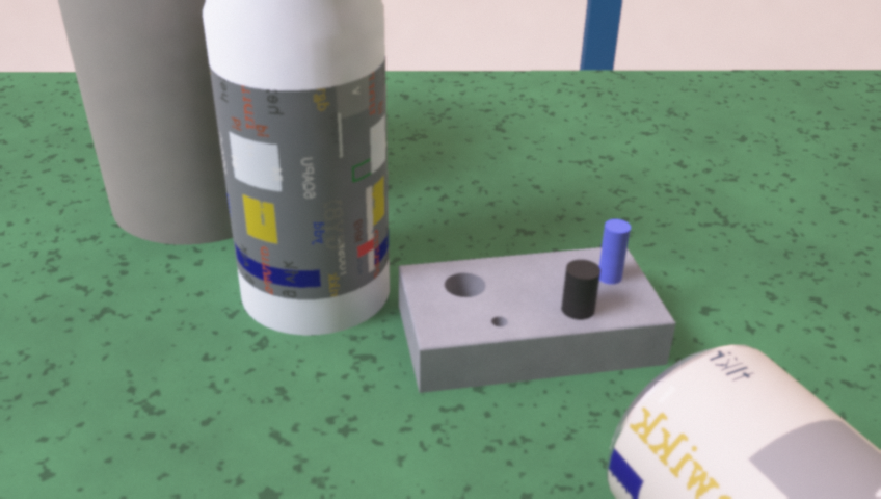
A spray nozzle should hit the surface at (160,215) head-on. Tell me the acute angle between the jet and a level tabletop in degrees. ~2°
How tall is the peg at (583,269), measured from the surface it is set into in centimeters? ~1.6 cm
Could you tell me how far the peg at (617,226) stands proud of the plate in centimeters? ~2.1 cm
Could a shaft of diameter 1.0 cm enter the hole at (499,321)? Nope
